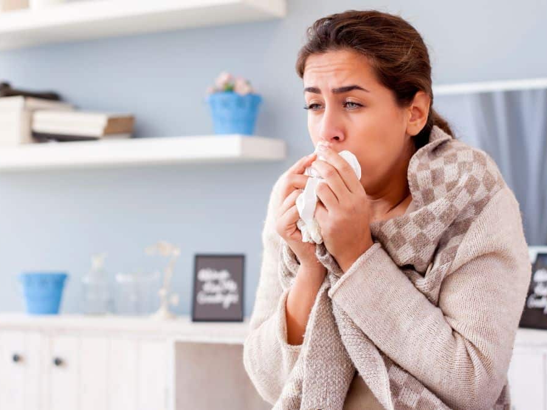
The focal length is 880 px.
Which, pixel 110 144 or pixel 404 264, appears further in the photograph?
pixel 110 144

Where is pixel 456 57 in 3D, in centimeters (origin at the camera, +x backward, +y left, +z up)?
(-272, -57, 46)

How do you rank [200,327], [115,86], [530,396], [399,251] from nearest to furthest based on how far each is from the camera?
[399,251]
[530,396]
[200,327]
[115,86]

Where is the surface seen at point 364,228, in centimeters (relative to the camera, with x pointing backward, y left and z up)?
(-133, -14, -4)

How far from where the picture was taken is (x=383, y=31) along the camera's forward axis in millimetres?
1405

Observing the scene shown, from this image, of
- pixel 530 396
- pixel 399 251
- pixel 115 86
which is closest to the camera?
pixel 399 251

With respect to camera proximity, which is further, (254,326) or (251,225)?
(251,225)

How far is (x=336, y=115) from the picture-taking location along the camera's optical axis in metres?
1.37

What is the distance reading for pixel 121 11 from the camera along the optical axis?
300 centimetres

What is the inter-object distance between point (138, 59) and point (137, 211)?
0.56m

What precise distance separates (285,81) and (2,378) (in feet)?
4.55

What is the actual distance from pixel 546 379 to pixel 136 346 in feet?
4.05

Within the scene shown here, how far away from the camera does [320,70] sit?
1404 millimetres

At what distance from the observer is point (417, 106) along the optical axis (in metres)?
1.45

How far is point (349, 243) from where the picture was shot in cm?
132

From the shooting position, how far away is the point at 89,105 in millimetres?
3367

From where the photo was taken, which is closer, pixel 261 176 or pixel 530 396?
pixel 530 396

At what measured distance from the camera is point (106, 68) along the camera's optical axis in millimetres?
3345

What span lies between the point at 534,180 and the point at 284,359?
4.56ft

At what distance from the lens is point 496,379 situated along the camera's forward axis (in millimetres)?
1293

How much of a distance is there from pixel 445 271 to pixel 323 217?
205 millimetres

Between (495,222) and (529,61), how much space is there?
4.66 ft

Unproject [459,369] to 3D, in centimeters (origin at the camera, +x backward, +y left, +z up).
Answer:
(-126, -27, -24)
